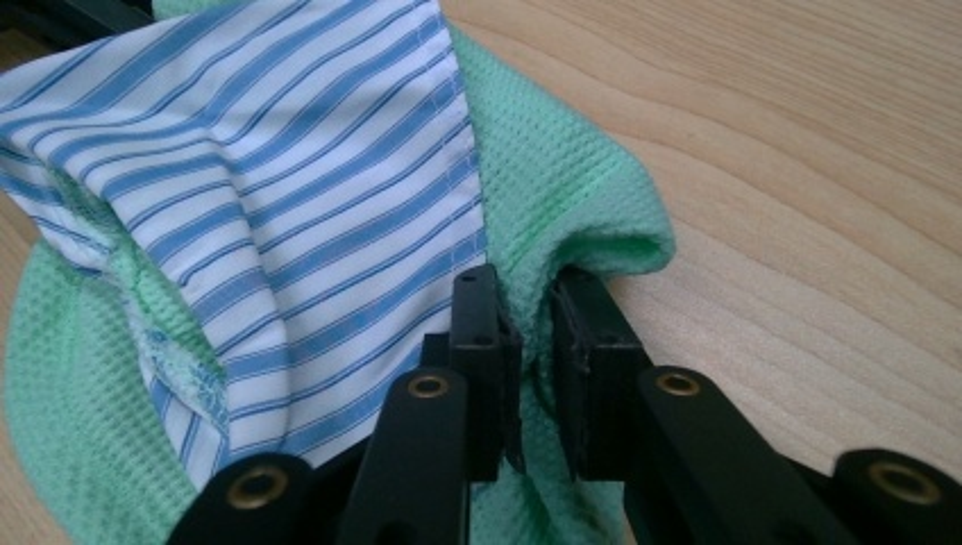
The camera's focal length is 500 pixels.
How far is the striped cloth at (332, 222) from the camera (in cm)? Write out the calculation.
Actual size ≈ 8.1 cm
Endpoints: (89, 274), (479, 192)
Apparent size = √((479 - 89)² + (274 - 192)²) = 399 px
Depth = focal length × actual size / apparent size = 500 × 8.1 / 399 = 10.2 cm
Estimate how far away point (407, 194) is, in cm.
10.7
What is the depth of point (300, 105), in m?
0.108
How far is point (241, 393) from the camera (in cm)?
8.7
